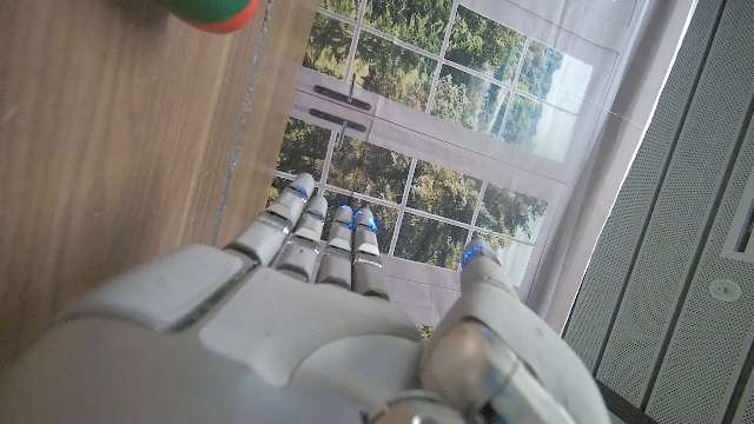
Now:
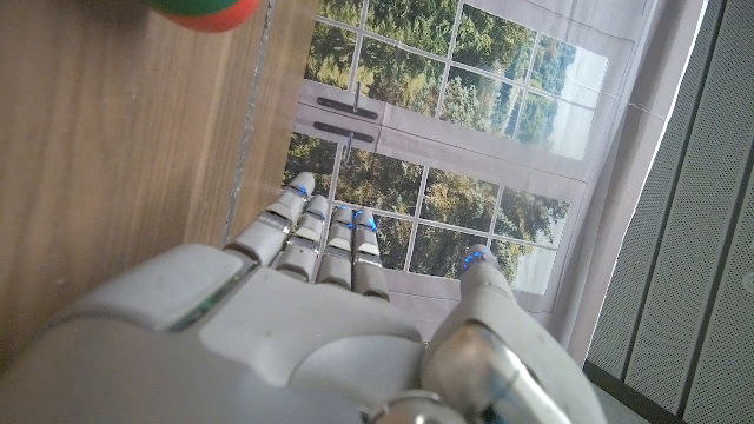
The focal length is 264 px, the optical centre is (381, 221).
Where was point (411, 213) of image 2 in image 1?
[398, 201]
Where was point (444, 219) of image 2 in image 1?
[429, 209]
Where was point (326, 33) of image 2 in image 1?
[326, 24]
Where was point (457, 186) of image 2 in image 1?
[443, 179]
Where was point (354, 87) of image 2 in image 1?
[349, 78]
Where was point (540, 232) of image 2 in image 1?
[519, 227]
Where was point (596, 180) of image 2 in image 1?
[575, 182]
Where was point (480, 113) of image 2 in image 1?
[468, 111]
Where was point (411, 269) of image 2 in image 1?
[395, 253]
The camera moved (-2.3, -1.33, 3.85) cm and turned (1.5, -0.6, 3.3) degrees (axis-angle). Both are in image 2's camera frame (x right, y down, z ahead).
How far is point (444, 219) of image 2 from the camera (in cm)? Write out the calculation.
Match in image 1: (429, 209)
Lens distortion: small
With the camera's turn undone = (429, 209) rotated by (-1.5, 0.6, -3.3) degrees = (431, 213)
Shift in x = 431 - 444 = -13 px
Pixels from centre = 431 - 381 = 50 px
Depth = (focal length * move right - pixels from centre * move ahead) / shift = (264 * (-2.3) - 50 * 3.85) / (-13) = (-607.2 - 192.5) / (-13) = -799.7 / (-13) = 61.5 cm
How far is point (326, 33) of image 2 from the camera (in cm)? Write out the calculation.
Match in image 1: (326, 24)
Lens distortion: small, but non-square pixels can throw off triangulation
Estimated depth ≈ 52.6 cm
